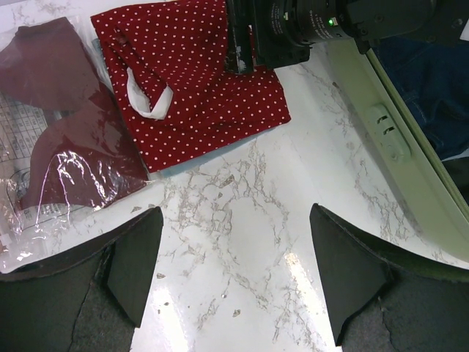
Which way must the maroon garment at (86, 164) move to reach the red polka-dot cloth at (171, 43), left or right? right
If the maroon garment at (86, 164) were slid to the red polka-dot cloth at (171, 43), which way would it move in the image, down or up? up
